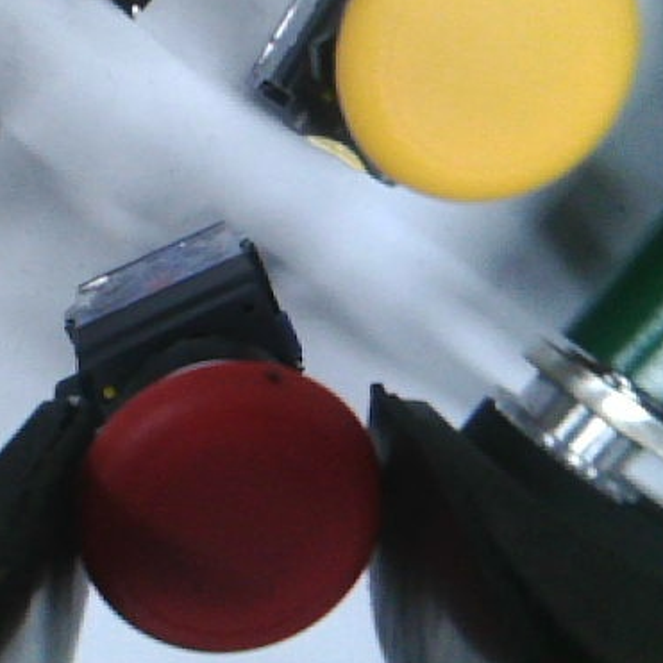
### If one arm comes in from the left edge of the photo and another from the right, which arm is farther from the red button @ 231,481, right or left?
right

### If this photo were flipped upside down, would the red button @ 231,481 appear below the yellow button @ 488,40?
no

### To grab the yellow button @ 488,40, should the gripper move toward the left or right side of the image?
right

### Counting items across the picture from one side, which side, left or right, should you count from for the red button @ 231,481 to be counted before the yellow button @ 488,40?
left

### If this photo were rotated 180 degrees, which would then sit nearer the bottom edge, the red button @ 231,481 or the yellow button @ 488,40?
the yellow button

